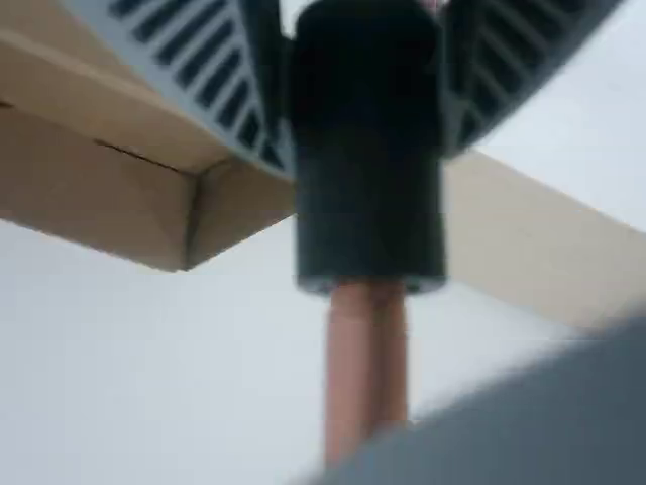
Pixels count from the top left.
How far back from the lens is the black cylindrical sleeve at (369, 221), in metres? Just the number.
0.10
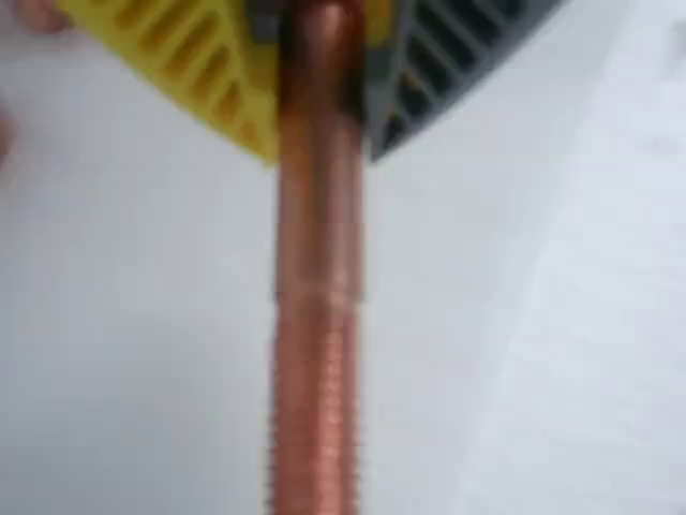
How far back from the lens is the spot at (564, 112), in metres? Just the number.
0.16
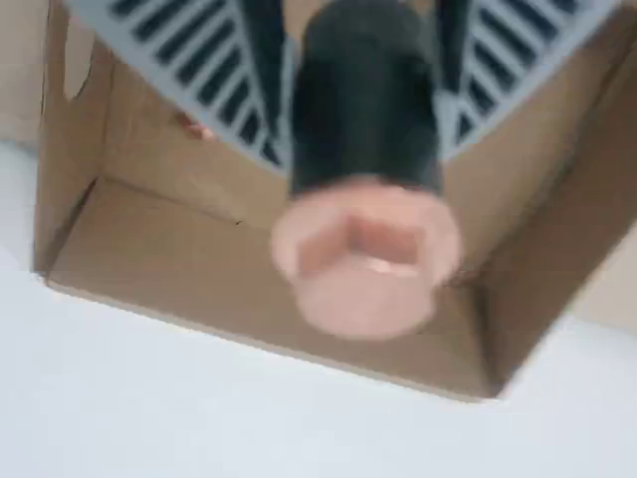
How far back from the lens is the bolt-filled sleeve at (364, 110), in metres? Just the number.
0.10
